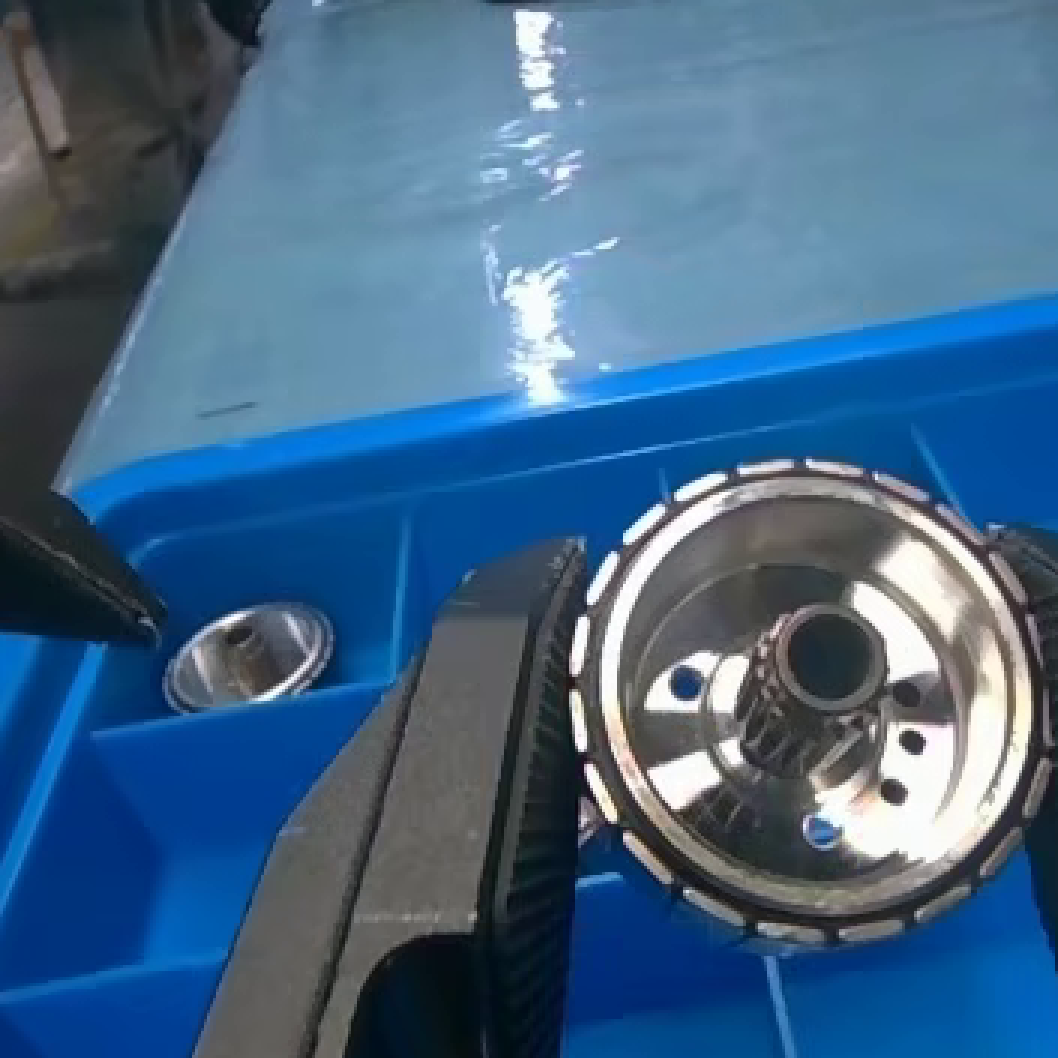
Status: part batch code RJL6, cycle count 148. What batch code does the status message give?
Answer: The batch code is RJL6.
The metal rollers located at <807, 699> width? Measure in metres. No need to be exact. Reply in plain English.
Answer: It's about 0.03 meters across.
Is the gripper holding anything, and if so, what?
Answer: Yes, it is holding a round, shiny metal part with a hollow shaft in the middle.
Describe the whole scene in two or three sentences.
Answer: A black gripper holds a shiny, round metal part above a blue plastic tray split into compartments. A similar metal part sits in a compartment on the left. The tray is on a pale, glossy surface that reflects a bright light.
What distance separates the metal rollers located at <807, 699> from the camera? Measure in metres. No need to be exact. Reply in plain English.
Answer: 0.08 meters.
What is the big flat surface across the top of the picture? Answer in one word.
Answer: Table
